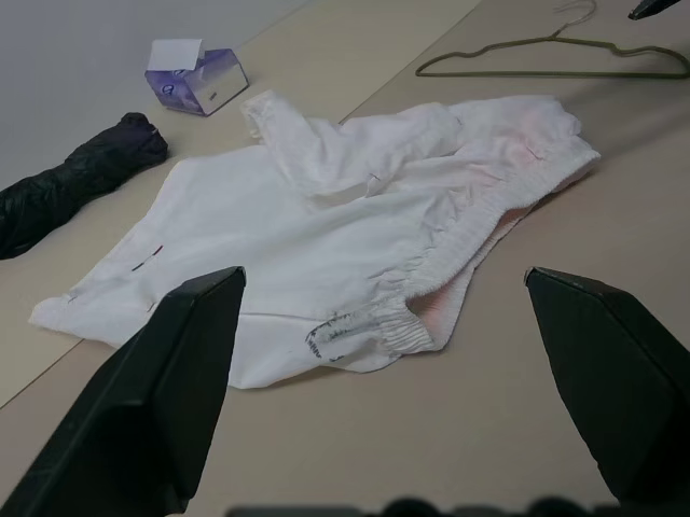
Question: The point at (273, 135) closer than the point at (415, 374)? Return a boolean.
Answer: false

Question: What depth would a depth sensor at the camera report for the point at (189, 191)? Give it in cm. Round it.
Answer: 44 centimeters

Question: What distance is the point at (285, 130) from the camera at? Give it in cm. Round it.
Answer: 44 centimeters

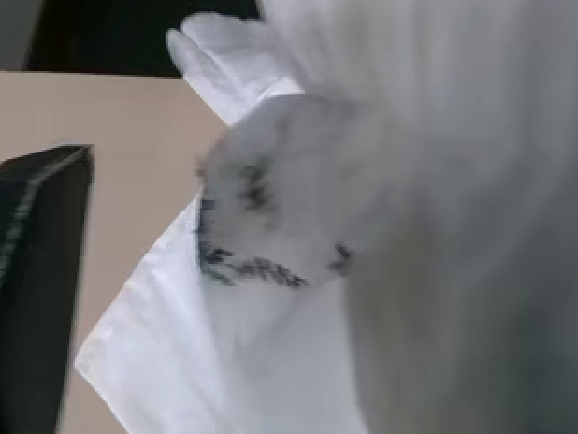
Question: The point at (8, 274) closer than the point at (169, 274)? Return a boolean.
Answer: true

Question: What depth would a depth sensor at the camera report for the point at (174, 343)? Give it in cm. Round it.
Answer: 29 centimeters

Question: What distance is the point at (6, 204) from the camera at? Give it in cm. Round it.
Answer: 8 centimeters

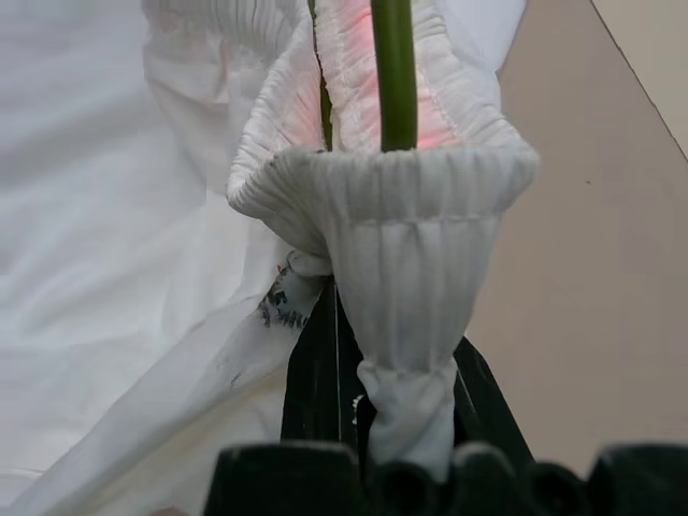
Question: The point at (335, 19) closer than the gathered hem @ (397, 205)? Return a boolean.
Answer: false

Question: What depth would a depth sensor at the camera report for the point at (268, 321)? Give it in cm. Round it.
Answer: 10 centimeters

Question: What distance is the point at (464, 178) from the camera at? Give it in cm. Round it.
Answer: 6 centimeters

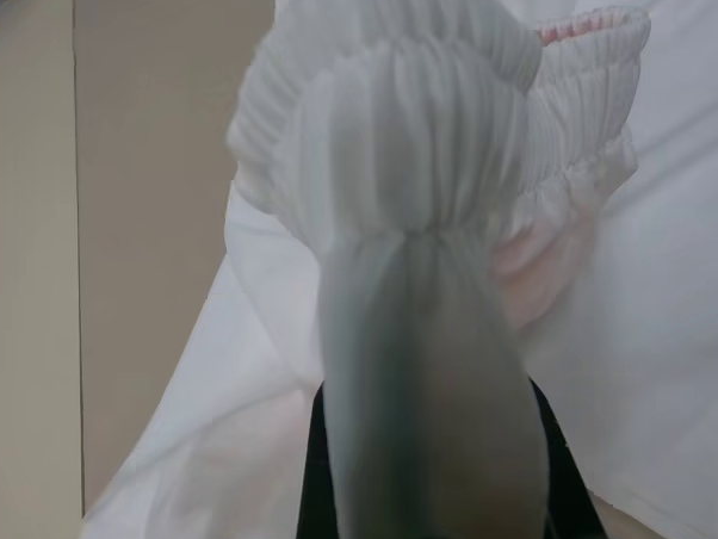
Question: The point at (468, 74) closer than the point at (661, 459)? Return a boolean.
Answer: true

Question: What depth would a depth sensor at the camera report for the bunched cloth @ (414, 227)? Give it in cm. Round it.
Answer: 8 centimeters

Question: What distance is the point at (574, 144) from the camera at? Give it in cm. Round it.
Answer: 11 centimeters

